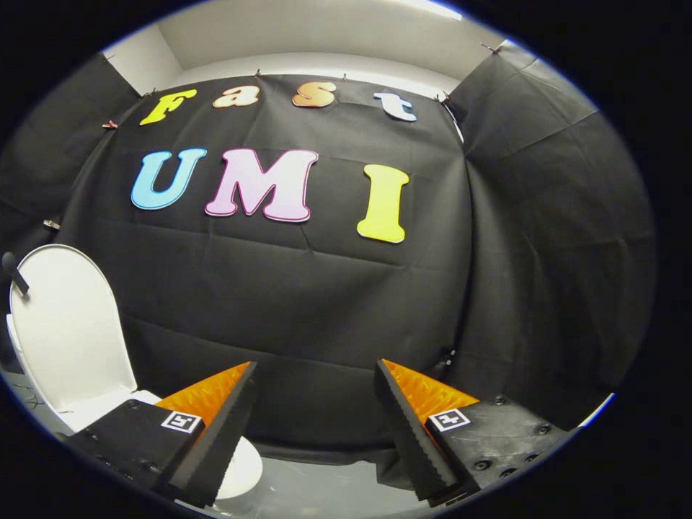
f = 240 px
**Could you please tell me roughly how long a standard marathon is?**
About 42 kilometres

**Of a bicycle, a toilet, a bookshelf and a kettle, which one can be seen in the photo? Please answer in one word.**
Toilet

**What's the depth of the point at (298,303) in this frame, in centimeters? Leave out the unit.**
65.1

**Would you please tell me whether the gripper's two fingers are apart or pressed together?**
The gripper's two fingers are apart, with a wide gap between them.

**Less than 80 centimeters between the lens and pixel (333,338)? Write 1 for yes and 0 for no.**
1

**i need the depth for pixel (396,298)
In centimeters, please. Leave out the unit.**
69.8

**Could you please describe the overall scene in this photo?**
A wide, rounded fisheye view shows a space enclosed by black cloth, with colourful letters fixed to the cloth at the back. A white toilet with its lid up stands on the left. Two dark gripper fingers with orange parts and small black-and-white markers reach in from the bottom.

